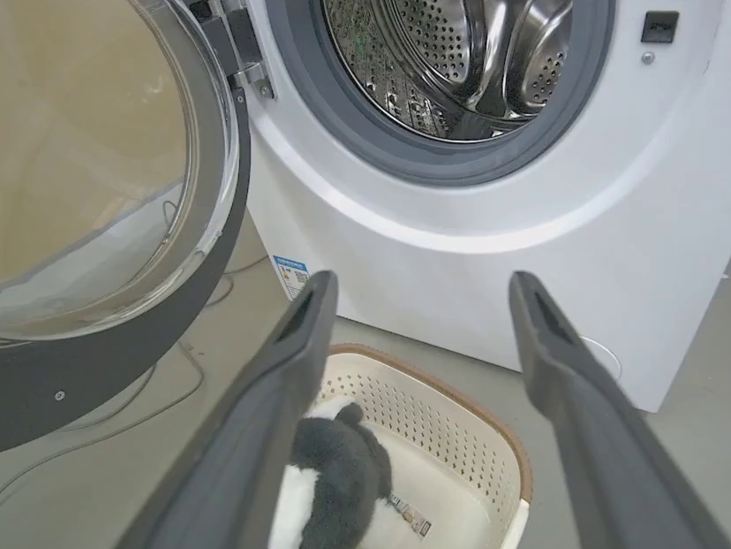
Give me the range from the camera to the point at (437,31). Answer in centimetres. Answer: 73.2 cm.
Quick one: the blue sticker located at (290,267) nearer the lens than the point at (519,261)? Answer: No.
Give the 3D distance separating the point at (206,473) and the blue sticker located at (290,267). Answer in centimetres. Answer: 67.4 cm.
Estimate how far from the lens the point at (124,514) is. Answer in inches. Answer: 23.8 in.
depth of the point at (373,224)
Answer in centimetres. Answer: 56.7 cm.
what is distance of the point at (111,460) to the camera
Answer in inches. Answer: 26.8 in.
